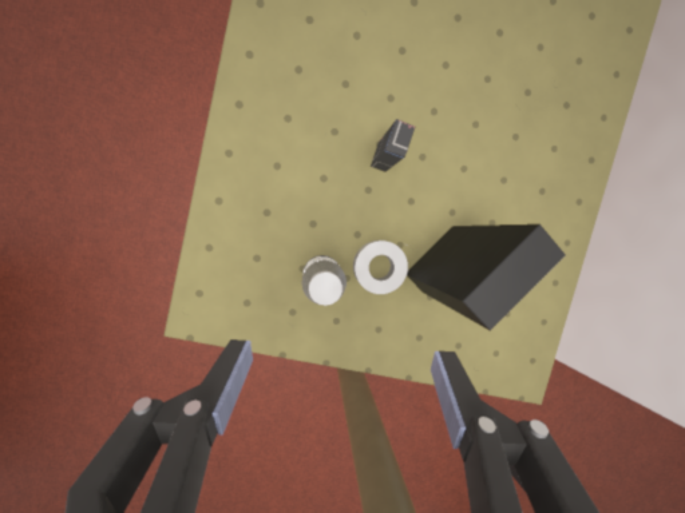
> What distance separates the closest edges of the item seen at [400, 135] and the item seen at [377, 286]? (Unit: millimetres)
84 mm.
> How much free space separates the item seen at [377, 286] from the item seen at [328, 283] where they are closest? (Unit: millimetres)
17 mm.
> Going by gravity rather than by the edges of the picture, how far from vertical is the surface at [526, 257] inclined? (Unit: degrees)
90°.
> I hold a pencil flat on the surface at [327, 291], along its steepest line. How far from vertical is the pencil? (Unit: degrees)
90°.
